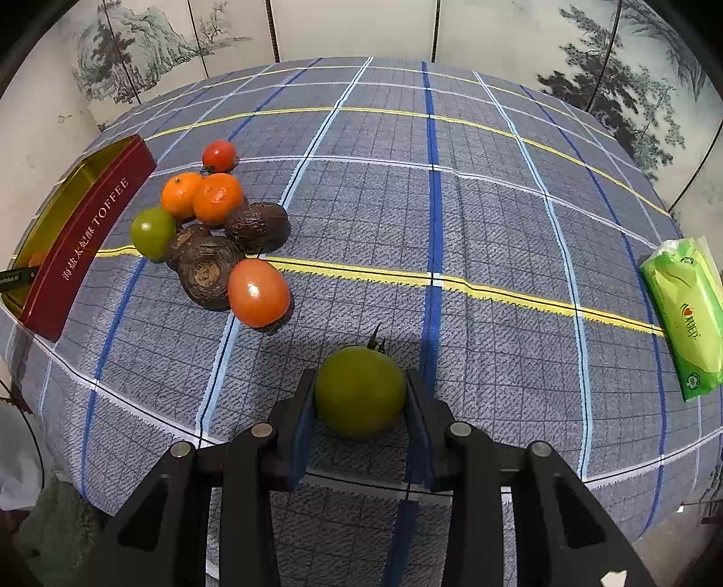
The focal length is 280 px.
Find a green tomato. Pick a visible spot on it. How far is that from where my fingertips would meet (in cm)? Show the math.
Where the fingertips would meet: at (362, 383), depth ~ 12.9 cm
Green tomato: at (360, 391), depth ~ 9.5 cm
Forward = object depth - fingertip depth = 9.5 - 12.9 = -3.4 cm
Right of the fingertips ~ -0.1 cm
Down from the fingertips ~ -0.7 cm
Distance = sqrt(forward**2 + right**2 + down**2) = sqrt((-3.4)**2 + (-0.1)**2 + (-0.7)**2) = 3.5 cm
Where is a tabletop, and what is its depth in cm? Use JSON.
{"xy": [452, 203], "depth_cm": 17.7}
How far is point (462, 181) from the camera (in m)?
0.190
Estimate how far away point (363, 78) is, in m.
0.310
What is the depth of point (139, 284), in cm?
15.5
